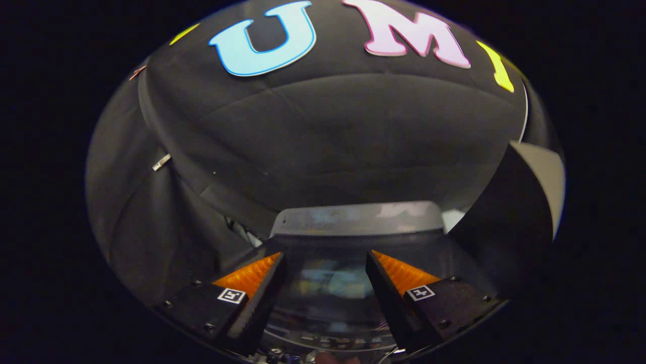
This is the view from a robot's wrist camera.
### How far does the camera sit from the square black-and-white fiducial marker at (x=231, y=296)?
about 5.9 centimetres

### how far behind the point at (x=367, y=82), depth-wise, is the point at (x=454, y=151)?
about 11.6 centimetres

### Does the camera see the point at (x=357, y=144) from a shorter distance than the point at (x=443, y=196)? Answer yes or no.
yes

### What's the camera's distance to the point at (x=212, y=88)?
about 30.2 centimetres

### Let me check the distance from the point at (x=212, y=88) to the square black-and-white fiducial marker at (x=231, y=296).
about 55.2 centimetres

### how far away is the point at (x=276, y=130) from the camera in this shot
about 43.0 centimetres

### the camera and the point at (x=308, y=84) more than 70 centimetres apart? Answer yes or no.
no

### How far is the point at (x=357, y=144) to the point at (x=308, y=84)?
about 23.5 centimetres

